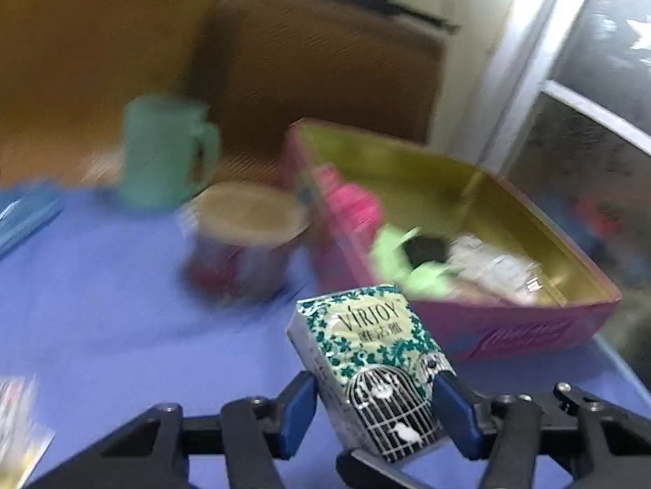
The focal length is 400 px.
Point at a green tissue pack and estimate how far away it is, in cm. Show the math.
Position in the image: (372, 358)
Edge pixels: (340, 292), (419, 451)
Size in pixels = sqrt((419 - 340)^2 + (451 - 292)^2) = 178 px
Actual size: about 6.6 cm
Depth = focal length * actual size / size in pixels = 400 * 6.6 / 178 = 14.8 cm
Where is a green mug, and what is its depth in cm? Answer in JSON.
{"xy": [168, 135], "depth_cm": 30.4}
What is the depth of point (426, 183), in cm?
55.7
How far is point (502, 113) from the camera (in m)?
0.638
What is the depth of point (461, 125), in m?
0.662
